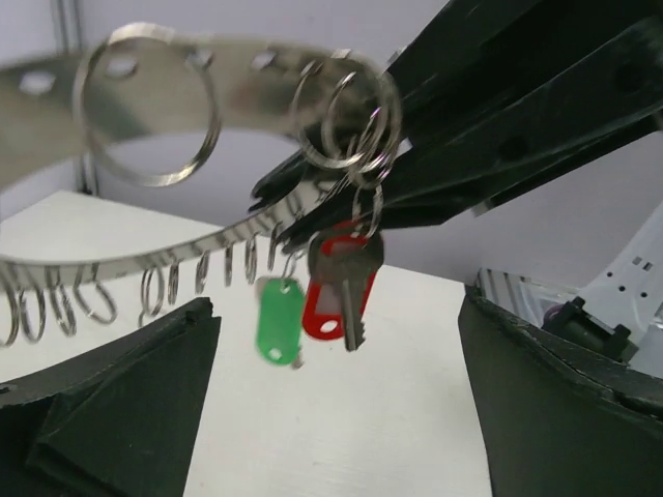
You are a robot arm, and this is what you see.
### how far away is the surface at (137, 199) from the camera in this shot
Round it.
about 77 cm

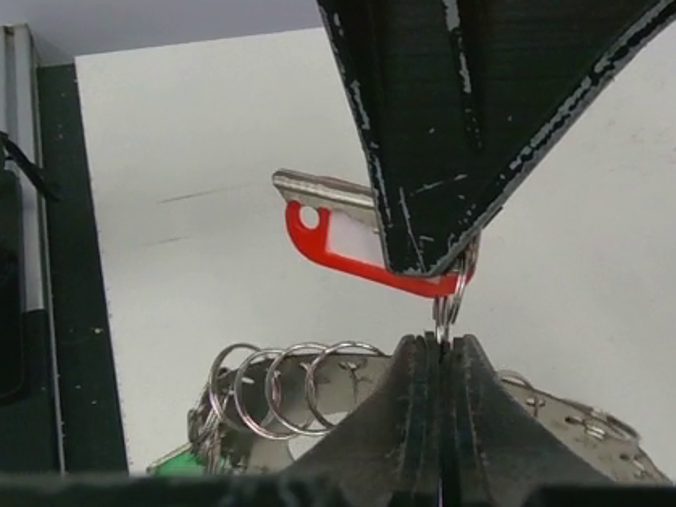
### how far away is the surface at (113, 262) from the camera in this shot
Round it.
about 50 cm

